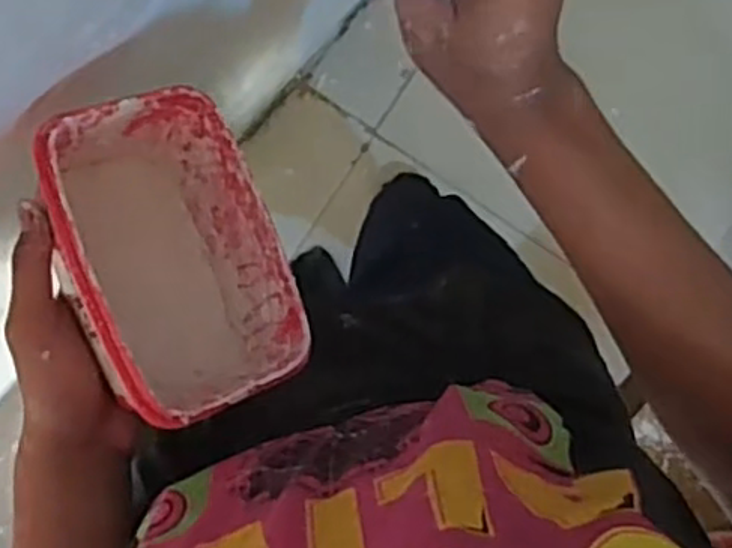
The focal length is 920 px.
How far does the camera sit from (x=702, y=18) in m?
1.484

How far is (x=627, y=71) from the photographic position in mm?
1567

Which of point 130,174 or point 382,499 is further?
point 130,174

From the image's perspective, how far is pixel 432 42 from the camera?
0.397 metres

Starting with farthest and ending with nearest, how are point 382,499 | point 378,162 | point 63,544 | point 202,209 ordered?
point 378,162 → point 202,209 → point 63,544 → point 382,499

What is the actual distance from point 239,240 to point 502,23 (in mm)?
199

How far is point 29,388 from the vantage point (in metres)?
0.474

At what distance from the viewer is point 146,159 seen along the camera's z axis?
51.7cm

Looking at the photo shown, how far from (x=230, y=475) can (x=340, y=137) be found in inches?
45.25

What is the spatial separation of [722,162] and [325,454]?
1312 millimetres

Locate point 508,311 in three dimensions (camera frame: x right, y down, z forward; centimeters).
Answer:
(9.0, 2.4, 57.7)

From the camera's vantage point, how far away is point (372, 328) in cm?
59.7

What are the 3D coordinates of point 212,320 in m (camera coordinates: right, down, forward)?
(-0.089, 0.027, 0.532)

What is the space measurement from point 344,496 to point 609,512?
10.3 centimetres

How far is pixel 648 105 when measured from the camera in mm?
1562

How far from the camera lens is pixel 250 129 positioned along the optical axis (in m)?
1.461

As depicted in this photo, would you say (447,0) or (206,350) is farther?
(206,350)

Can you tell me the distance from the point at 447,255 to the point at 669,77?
3.388 feet

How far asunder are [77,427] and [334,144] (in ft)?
3.581

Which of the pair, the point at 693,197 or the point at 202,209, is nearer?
the point at 202,209

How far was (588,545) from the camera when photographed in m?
0.294

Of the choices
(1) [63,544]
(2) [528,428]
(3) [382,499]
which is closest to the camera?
(3) [382,499]

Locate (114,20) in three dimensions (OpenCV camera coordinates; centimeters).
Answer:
(-12.6, -12.7, 46.1)
